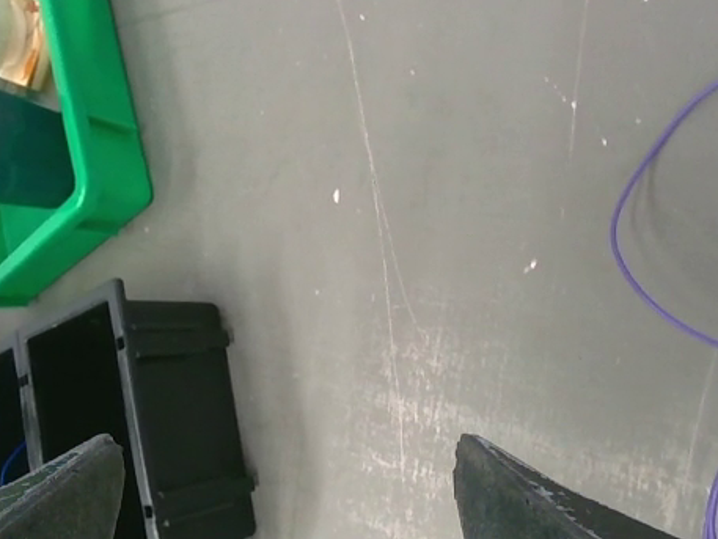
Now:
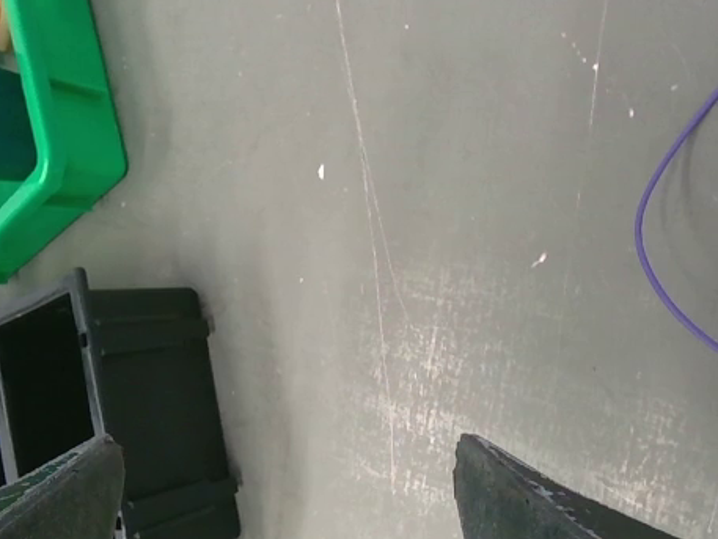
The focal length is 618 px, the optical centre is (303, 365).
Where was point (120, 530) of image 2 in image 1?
[150, 518]
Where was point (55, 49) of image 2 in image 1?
[92, 90]
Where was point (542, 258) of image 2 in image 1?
[533, 265]
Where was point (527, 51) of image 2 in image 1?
[516, 91]
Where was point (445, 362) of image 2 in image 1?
[449, 359]
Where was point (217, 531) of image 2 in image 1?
[235, 527]
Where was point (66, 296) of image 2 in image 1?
[104, 304]
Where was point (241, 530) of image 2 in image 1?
[256, 527]
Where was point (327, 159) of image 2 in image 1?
[341, 185]
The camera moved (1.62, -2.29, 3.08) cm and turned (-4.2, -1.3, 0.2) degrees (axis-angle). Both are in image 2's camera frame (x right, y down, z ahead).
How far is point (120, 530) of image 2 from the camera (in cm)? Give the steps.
In image 1: (150, 518)
Lens distortion: small
With the camera's turn undone = (150, 518) rotated by (4.2, 1.3, -0.2) degrees = (167, 471)
Disparity in y = 471 − 530 = -59 px
Pixels from centre = 471 − 365 = 106 px
Depth = (focal length × move down − pixels from centre × move ahead) ÷ disparity = (618 × (-2.29) − 106 × 3.08) ÷ (-59) = (-1415.22 − 326.48) ÷ (-59) = -1741.7 ÷ (-59) = 29.5 cm
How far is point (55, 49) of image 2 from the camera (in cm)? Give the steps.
In image 1: (92, 90)
Lens distortion: small
With the camera's turn undone = (92, 90) rotated by (4.2, 1.3, -0.2) degrees = (99, 37)
Disparity in x = 99 − 55 = 44 px
Pixels from centre = 99 − 303 = -204 px
Depth = (focal length × move right − pixels from centre × move ahead) ÷ disparity = (618 × 1.62 − (-204) × 3.08) ÷ 44 = (1001.16 − (-628.32)) ÷ 44 = 1629.48 ÷ 44 = 37.0 cm
